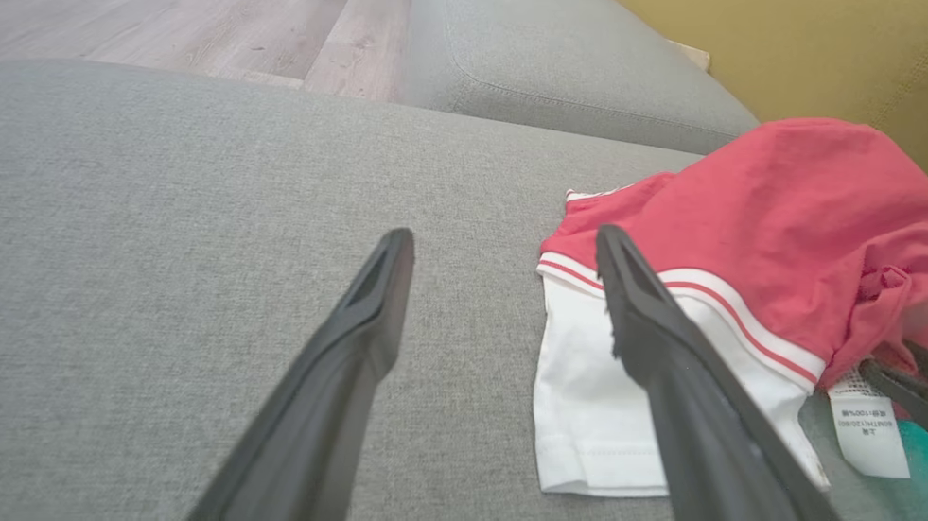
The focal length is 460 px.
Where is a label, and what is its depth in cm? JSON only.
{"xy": [865, 420], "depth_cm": 20.9}
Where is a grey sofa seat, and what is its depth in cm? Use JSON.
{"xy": [146, 212], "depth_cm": 22.0}
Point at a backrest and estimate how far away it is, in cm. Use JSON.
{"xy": [882, 26], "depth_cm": 64.6}
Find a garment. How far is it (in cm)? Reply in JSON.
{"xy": [797, 234], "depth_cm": 25.2}
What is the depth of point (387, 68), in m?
1.370
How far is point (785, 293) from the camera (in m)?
0.235
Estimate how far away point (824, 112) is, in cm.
71.6
